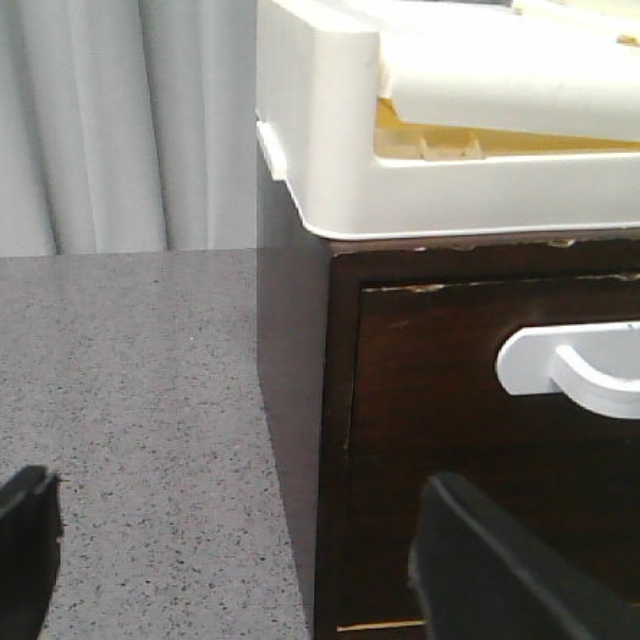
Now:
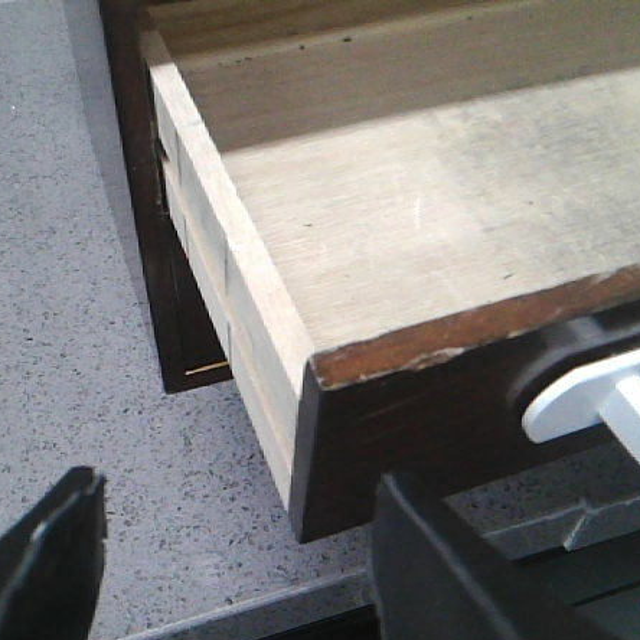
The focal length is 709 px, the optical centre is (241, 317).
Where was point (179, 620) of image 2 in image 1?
out of view
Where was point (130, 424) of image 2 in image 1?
out of view
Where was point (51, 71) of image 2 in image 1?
[228, 311]
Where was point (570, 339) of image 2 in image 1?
moved
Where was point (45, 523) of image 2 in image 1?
on the gripper
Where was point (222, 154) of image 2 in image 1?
hidden
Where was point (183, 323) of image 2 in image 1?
[346, 574]
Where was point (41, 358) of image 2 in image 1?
[190, 584]
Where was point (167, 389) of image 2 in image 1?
out of view
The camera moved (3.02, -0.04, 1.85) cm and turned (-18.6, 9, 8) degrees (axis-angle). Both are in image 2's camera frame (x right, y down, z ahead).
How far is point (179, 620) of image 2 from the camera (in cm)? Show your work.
In image 1: out of view, so can't triangulate
Depth by eye: about 29.4 cm
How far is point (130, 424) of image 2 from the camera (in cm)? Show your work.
In image 1: out of view, so can't triangulate
Depth by eye: about 35.9 cm
